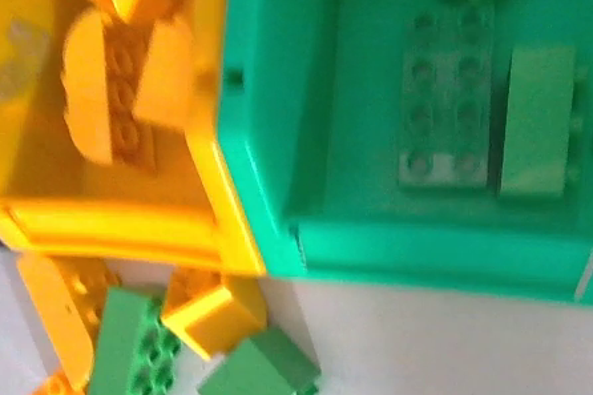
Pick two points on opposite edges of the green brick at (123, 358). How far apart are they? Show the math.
Physical span ≈ 3.3 cm
Endpoints: (96, 353), (173, 368)
Span in pixels = √((173 - 96)² + (368 - 353)²) = 78 px
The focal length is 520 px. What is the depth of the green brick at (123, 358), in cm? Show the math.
Depth = focal length × physical span / span in pixels = 520 × 3.3 / 78 = 22.0 cm
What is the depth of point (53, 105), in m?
0.227
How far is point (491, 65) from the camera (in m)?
0.180
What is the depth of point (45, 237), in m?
0.214
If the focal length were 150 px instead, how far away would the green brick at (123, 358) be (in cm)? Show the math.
Depth = focal length × physical span / span in pixels = 150 × 3.3 / 78 = 6.3 cm
